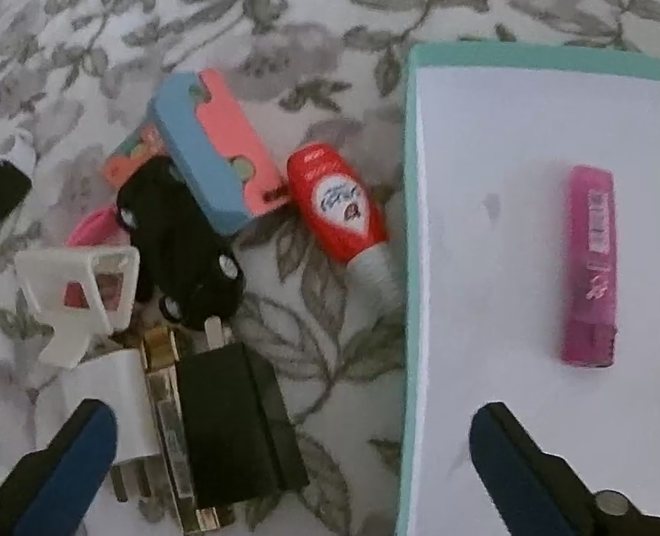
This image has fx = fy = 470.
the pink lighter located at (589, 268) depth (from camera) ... 16 centimetres
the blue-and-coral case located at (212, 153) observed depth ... 17 centimetres
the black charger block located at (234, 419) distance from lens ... 14 centimetres
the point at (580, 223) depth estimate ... 16 centimetres
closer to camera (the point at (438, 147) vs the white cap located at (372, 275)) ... the white cap located at (372, 275)
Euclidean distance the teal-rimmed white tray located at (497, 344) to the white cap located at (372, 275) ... 5 centimetres
